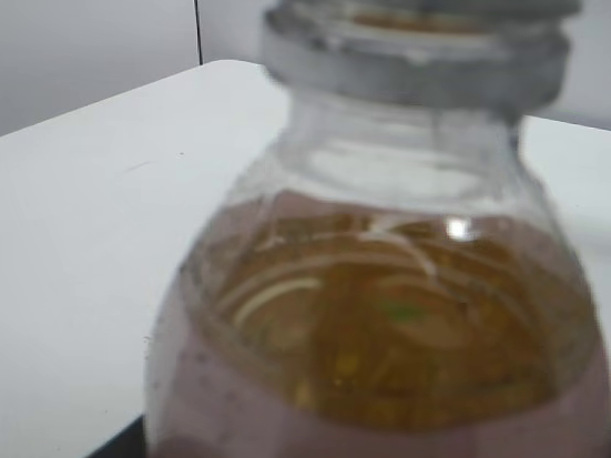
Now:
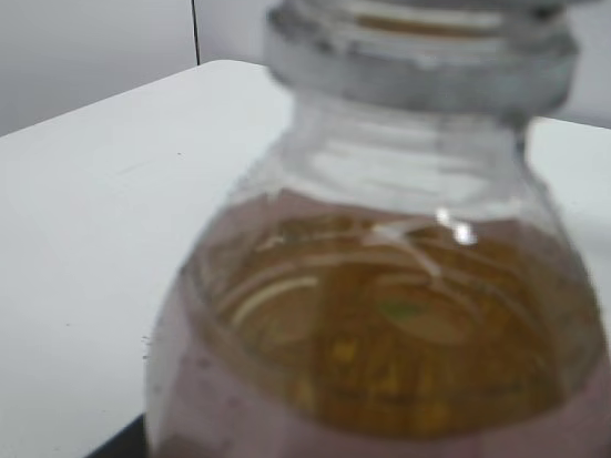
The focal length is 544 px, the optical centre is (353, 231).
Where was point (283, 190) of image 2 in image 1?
[283, 189]
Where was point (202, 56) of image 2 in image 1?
[204, 55]
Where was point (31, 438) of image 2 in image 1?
[30, 439]
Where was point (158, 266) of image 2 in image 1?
[158, 267]
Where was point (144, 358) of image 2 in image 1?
[145, 358]
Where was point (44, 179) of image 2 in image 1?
[45, 178]
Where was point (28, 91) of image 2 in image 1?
[29, 90]
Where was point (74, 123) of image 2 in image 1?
[76, 122]
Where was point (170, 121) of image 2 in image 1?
[171, 121]
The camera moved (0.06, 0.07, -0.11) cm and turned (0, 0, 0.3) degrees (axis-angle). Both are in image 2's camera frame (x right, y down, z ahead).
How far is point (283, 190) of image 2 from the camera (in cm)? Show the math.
In image 1: (283, 189)
Lens distortion: small
Without the rotation = (283, 189) rotated by (0, 0, -0.3) degrees = (283, 189)
Parallax in y = 189 - 190 = -1 px, too small to triangulate
Estimated depth ≈ 43.6 cm
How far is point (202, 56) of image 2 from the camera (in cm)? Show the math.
In image 1: (204, 55)
Lens distortion: small
Without the rotation = (204, 55) rotated by (0, 0, -0.3) degrees = (203, 56)
Parallax in x = 203 - 202 = 1 px, too small to triangulate
Estimated depth ≈ 77.5 cm
